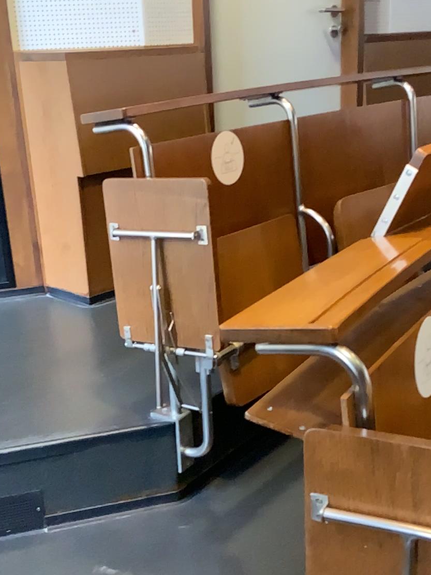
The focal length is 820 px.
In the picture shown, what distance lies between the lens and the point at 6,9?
2.91 m

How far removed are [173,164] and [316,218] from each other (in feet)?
1.53

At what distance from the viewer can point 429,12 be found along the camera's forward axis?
411 cm

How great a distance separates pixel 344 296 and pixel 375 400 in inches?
6.7

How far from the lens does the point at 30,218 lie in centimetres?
309

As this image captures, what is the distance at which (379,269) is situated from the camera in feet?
4.35

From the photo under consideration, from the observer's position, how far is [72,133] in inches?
114

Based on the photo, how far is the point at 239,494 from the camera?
7.05 ft

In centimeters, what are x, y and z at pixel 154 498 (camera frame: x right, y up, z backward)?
(-16, -55, -214)

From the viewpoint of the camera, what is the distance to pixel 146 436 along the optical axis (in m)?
2.08

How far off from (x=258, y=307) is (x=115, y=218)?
2.79 feet

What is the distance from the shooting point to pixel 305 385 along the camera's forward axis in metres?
1.24

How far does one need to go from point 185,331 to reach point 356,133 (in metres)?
1.13

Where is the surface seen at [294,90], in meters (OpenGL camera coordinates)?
(0.35, 0.88, -3.73)

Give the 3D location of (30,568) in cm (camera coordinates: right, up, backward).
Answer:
(-43, -65, -189)

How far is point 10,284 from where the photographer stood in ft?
10.5

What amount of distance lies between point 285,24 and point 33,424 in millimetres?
2317
